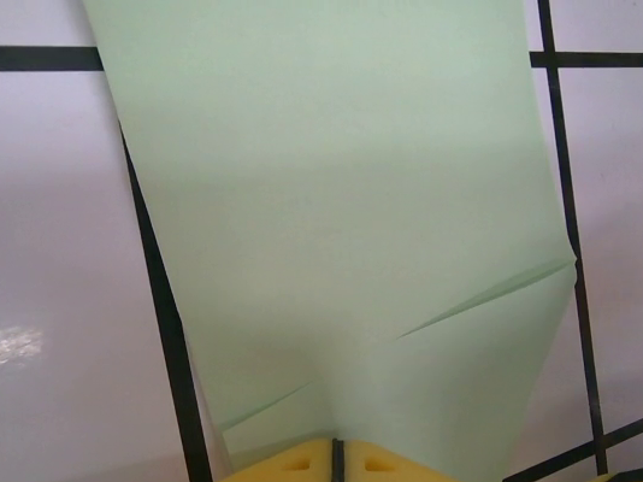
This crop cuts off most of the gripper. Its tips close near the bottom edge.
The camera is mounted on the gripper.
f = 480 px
Question: Break down the path from the hand to the paper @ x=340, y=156 into its three gripper-frame parts.
a. right: 0 centimeters, then down: 5 centimeters, then forward: 3 centimeters
b. right: 0 centimeters, then up: 5 centimeters, then forward: 3 centimeters
Answer: b

Question: side-to-side offset of the white tile @ x=642, y=125 from fingertips
a. left: 8 centimeters
b. right: 8 centimeters
Answer: b

Question: How far away along the pointing direction is the white tile @ x=642, y=125 from the gripper fingertips?
a. 5 centimeters
b. 7 centimeters
Answer: b

